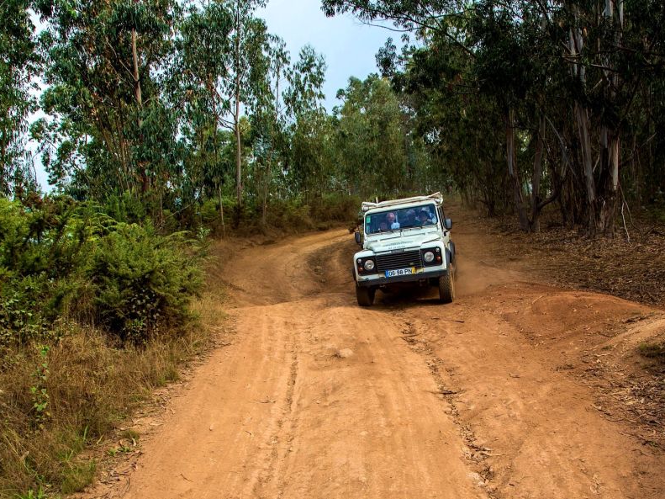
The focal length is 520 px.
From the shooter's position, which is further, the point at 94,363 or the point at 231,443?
the point at 94,363

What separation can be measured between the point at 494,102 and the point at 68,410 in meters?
20.6

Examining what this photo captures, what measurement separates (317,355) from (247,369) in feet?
3.29

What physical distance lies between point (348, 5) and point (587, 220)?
10.8 meters

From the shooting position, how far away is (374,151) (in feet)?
123

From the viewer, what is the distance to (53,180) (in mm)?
24622

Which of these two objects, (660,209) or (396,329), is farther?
(660,209)

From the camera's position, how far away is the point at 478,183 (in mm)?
31601

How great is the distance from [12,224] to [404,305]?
6.93 meters

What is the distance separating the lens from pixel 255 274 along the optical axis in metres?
16.6

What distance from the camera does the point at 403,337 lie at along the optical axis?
8.10 meters

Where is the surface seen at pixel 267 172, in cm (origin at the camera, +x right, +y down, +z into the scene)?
(-344, -411, 2758)

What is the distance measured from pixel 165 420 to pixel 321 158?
1026 inches

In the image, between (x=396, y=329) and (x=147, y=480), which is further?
(x=396, y=329)

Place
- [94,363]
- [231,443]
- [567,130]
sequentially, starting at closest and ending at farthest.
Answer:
1. [231,443]
2. [94,363]
3. [567,130]

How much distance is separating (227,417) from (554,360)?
390 centimetres

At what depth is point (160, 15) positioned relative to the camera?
59.7 ft

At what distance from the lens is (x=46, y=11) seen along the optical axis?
16.4 m

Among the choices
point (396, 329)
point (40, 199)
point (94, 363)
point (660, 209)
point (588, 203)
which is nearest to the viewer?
point (94, 363)

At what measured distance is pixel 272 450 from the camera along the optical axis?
4628 millimetres

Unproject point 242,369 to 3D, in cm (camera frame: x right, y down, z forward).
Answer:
(-118, 158, 682)

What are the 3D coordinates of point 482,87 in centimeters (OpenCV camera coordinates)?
(451, -487, 1568)

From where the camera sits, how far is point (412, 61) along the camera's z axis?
20899 millimetres
